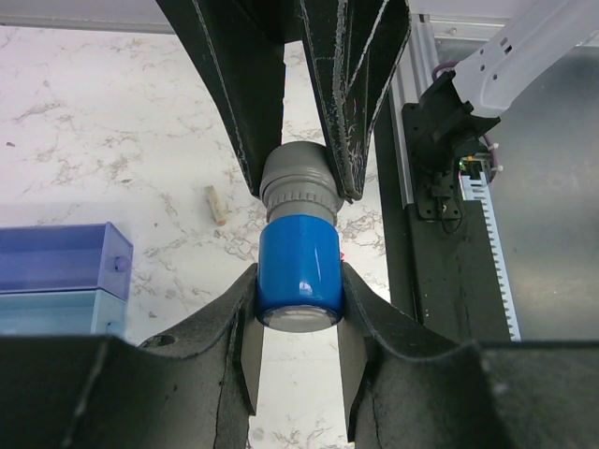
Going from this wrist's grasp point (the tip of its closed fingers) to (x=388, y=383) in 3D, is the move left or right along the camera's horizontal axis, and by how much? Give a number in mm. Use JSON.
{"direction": "right", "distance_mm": 17}

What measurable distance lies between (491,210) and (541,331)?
175 millimetres

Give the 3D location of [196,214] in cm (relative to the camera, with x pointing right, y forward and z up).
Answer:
(-14.7, 49.8, 1.5)

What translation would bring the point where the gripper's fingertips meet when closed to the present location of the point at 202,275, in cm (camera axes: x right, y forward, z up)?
(-12.9, 31.9, -4.5)

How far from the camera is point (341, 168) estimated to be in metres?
0.130

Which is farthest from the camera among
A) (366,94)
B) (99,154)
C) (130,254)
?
(99,154)

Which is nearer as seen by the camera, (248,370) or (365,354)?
(365,354)

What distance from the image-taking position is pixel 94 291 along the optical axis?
382 mm

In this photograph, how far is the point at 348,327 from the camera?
0.119 metres

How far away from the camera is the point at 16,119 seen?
20.78 inches

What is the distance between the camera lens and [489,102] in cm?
39.3

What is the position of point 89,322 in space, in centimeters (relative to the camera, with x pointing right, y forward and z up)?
(-25.6, 43.2, -11.5)

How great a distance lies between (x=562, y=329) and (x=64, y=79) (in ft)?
2.641

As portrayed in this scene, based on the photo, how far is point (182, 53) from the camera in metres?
0.595

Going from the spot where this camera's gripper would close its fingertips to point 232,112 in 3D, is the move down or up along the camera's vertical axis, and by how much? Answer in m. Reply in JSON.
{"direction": "up", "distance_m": 0.061}

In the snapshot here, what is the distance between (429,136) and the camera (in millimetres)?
487

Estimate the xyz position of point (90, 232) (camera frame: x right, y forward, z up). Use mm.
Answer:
(-249, 424, -8)

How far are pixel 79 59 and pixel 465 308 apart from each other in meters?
0.686

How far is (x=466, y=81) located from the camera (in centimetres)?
40.2

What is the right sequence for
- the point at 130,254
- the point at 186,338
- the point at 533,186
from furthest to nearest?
the point at 533,186, the point at 130,254, the point at 186,338

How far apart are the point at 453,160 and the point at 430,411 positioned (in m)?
0.491

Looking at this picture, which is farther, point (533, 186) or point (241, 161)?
point (533, 186)

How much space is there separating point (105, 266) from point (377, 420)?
15.35 inches

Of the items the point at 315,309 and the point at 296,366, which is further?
the point at 296,366

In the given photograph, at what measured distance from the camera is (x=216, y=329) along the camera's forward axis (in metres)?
0.083

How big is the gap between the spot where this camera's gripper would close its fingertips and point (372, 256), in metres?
0.361
